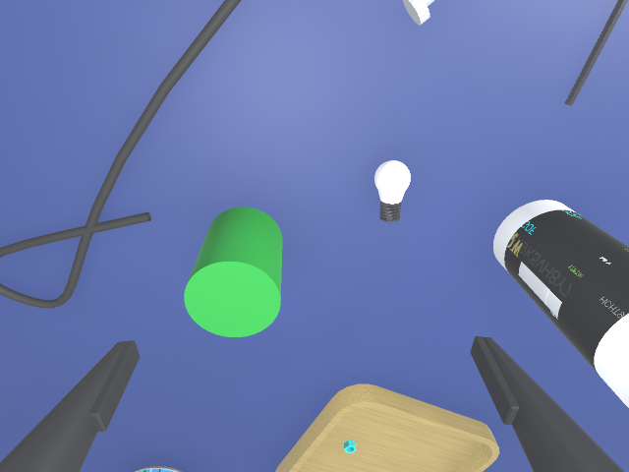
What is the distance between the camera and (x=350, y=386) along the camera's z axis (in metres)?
0.306

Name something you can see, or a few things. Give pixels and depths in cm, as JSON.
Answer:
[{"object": "bulb", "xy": [391, 188], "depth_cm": 20.7}, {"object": "tray", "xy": [390, 437], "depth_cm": 33.6}, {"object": "cylinder", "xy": [237, 274], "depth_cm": 17.9}, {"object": "nut", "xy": [350, 446], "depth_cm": 33.1}]

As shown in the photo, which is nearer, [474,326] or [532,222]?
[532,222]

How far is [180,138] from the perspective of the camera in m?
0.207

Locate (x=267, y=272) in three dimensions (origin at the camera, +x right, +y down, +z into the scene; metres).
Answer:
(-0.022, 0.017, 0.182)

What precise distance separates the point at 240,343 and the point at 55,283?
0.125m

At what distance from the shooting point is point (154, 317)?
26.3 centimetres

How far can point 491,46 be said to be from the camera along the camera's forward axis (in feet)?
0.636

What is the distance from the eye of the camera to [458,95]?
0.671 feet

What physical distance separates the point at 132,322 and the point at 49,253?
6.7 centimetres

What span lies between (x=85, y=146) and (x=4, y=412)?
0.237 meters

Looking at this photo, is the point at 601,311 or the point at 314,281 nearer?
the point at 601,311

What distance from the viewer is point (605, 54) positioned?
19.9cm

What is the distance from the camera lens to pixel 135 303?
25.6 centimetres

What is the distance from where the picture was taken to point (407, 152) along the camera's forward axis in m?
0.218

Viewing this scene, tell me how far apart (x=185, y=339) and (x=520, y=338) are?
248 mm

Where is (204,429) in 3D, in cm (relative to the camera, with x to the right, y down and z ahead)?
(-9.1, 16.0, 32.1)

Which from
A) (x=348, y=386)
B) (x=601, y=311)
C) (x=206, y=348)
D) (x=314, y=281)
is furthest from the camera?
(x=348, y=386)
